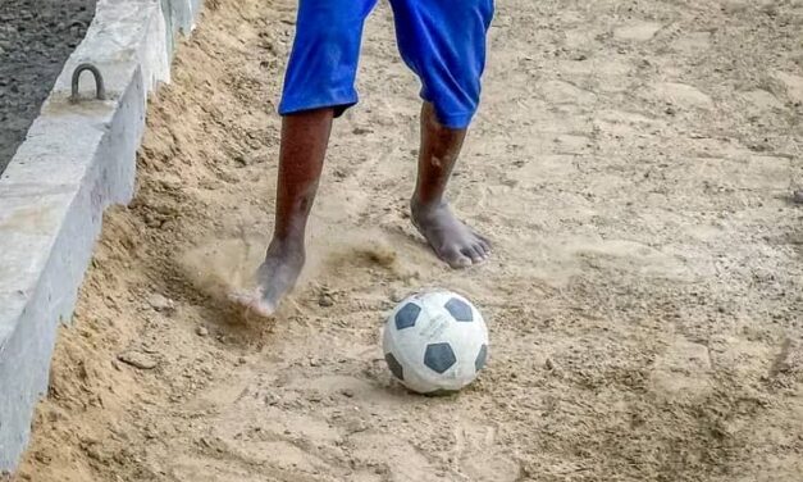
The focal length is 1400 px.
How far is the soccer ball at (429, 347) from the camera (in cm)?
372.1
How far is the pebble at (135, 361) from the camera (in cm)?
385.0
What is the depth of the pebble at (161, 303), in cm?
415.6
